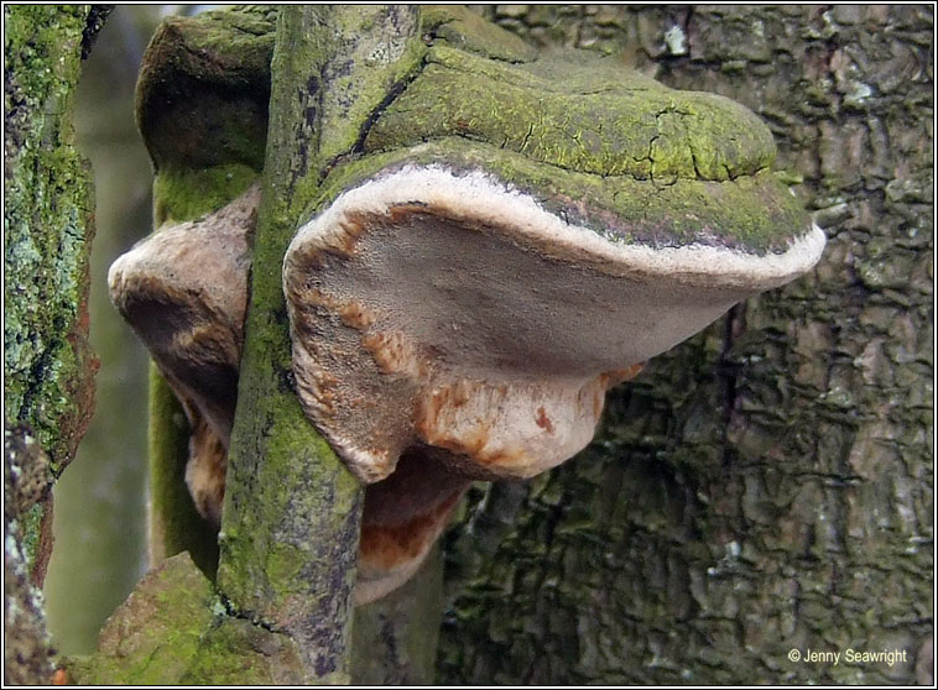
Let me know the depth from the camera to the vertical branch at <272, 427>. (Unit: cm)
33.1
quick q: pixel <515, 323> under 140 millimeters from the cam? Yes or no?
no
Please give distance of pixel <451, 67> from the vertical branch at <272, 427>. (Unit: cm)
8.9
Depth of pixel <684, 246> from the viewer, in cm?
30.5
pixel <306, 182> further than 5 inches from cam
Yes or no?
yes
